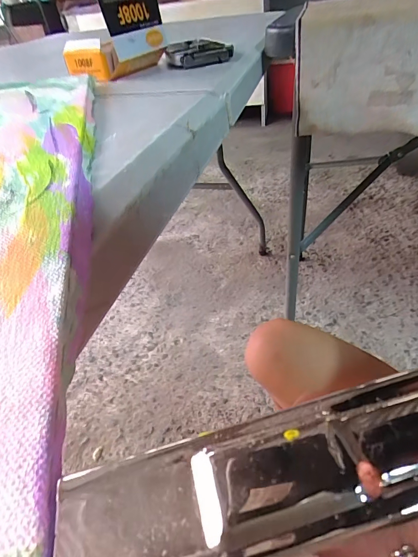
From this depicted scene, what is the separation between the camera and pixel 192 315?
3.707ft

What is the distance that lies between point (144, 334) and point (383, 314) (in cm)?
72.4

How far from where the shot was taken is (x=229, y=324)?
3.537ft

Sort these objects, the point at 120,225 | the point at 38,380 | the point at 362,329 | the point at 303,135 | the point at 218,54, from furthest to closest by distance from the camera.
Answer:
the point at 362,329, the point at 303,135, the point at 218,54, the point at 120,225, the point at 38,380

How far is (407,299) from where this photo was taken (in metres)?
1.08

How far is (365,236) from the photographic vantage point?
137.9 centimetres

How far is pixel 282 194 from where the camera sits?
175.4 centimetres

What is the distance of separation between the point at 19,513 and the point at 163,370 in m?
0.94

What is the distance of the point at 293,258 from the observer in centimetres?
72.6

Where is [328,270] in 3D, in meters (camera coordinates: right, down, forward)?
(0.420, -0.028, 1.237)

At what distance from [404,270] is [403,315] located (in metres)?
0.23

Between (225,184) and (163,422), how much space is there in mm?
784

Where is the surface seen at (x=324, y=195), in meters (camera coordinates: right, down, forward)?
(0.559, -0.400, 1.692)

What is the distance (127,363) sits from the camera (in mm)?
1006

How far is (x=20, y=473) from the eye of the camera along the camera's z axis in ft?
0.21

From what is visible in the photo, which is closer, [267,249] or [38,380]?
[38,380]

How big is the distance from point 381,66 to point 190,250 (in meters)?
1.04

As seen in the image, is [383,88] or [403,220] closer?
[383,88]

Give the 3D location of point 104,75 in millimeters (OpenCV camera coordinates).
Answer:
(-120, -233, 402)

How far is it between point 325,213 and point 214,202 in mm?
533

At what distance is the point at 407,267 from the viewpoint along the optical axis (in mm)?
1212

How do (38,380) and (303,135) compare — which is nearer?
(38,380)

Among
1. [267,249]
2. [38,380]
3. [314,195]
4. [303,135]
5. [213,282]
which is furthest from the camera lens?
[314,195]
